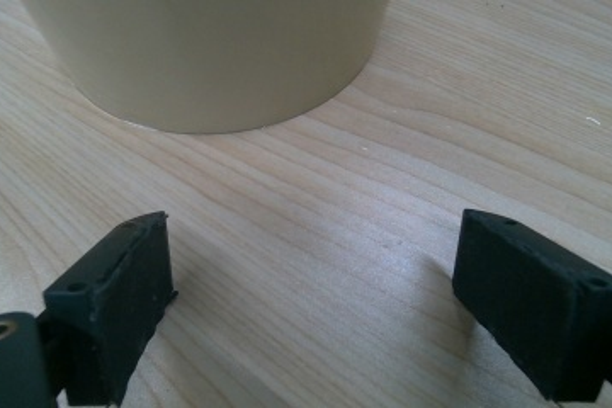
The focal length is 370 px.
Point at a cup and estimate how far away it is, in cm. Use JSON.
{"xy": [189, 65], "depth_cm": 10.4}
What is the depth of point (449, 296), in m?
0.100
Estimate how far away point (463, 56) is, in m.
0.147
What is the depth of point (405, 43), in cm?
15.1
